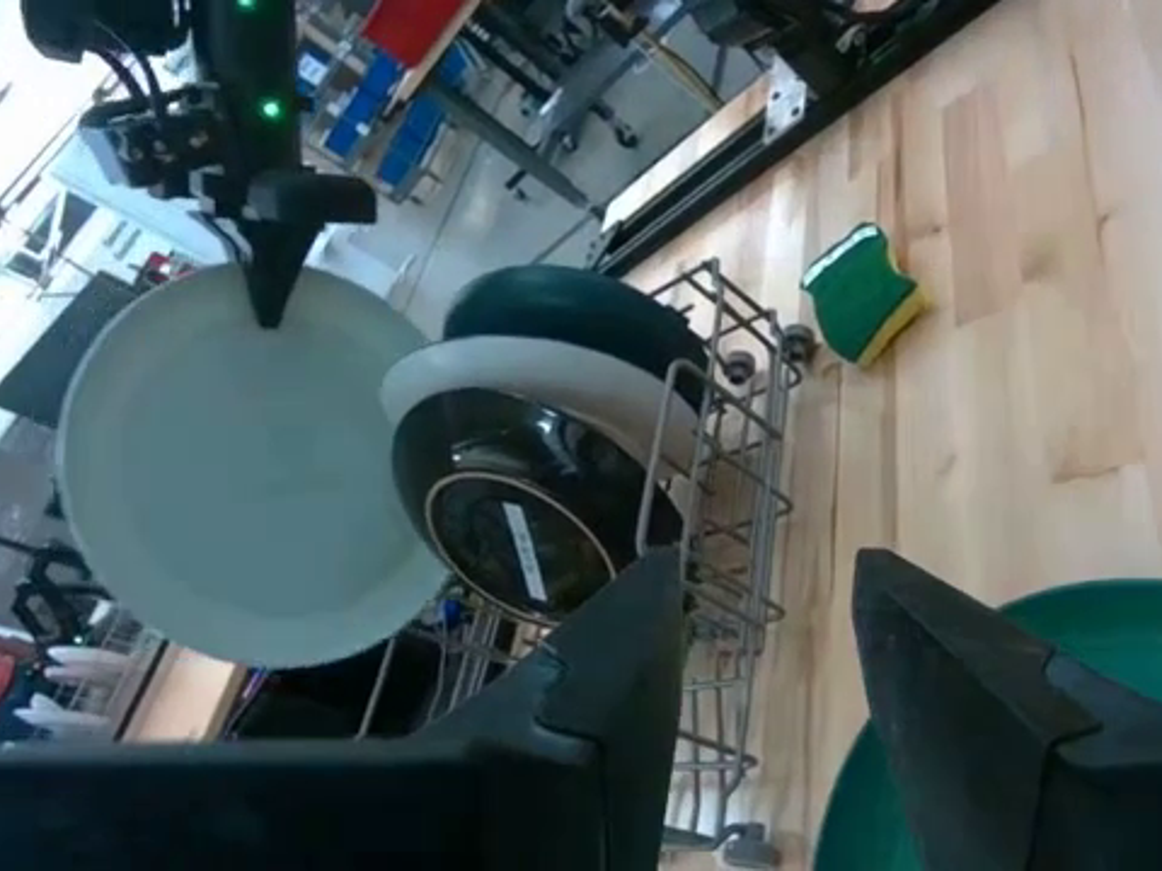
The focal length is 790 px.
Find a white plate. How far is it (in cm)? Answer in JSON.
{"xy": [243, 531], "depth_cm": 51.7}
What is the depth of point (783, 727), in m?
0.432
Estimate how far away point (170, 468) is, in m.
0.494
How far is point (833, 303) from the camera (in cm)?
53.5
